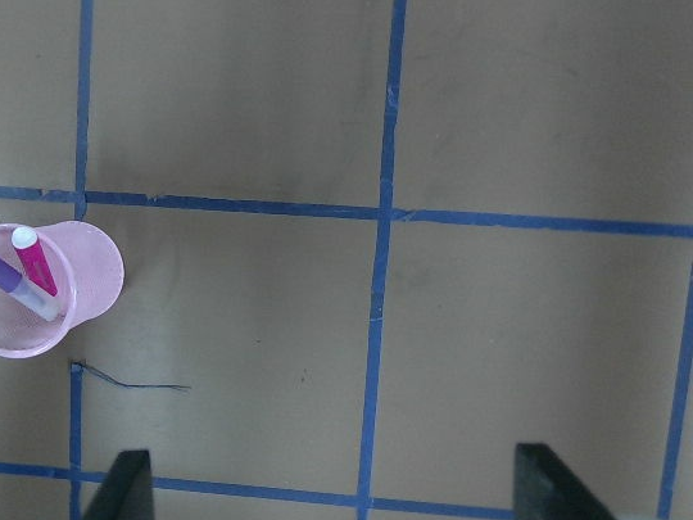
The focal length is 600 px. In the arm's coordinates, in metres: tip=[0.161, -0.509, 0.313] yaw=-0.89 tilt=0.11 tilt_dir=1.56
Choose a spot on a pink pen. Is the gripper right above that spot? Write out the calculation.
Pink pen: at (23, 238)
Where the gripper would land: (335, 301)
Gap right in the image ≈ -0.197 m
Gap up in the image ≈ 0.058 m
Image right, in the arm's axes = (cos(yaw), sin(yaw)) = (cos(-0.89), sin(-0.89)) = (0.629, -0.777)
Image up, in the arm's axes = (-sin(yaw), cos(yaw)) = (0.777, 0.629)
Move = gap right × image right + gap up × image up = -0.197 × (0.629, -0.777) + 0.058 × (0.777, 0.629) = (-0.079, 0.190) m
New position = tip + move = (0.161, -0.509) + (-0.079, 0.190) = (0.082, -0.319) m
Distance to move = √((-0.079)² + 0.190²) = 0.206 m
Lined up (within 0.02 m)? 0.206 ≥ 0.02, so no
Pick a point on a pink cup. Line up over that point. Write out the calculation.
Pink cup: at (84, 258)
Where the gripper would land: (335, 301)
Gap right in the image ≈ -0.176 m
Gap up in the image ≈ 0.041 m
Image right, in the arm's axes = (cos(yaw), sin(yaw)) = (cos(-0.89), sin(-0.89)) = (0.629, -0.777)
Image up, in the arm's axes = (-sin(yaw), cos(yaw)) = (0.777, 0.629)
Move = gap right × image right + gap up × image up = -0.176 × (0.629, -0.777) + 0.041 × (0.777, 0.629) = (-0.079, 0.163) m
New position = tip + move = (0.161, -0.509) + (-0.079, 0.163) = (0.082, -0.346) m
Distance to move = √((-0.079)² + 0.163²) = 0.181 m
Lined up before moving (within 0.02 m)? 0.181 ≥ 0.02, so no
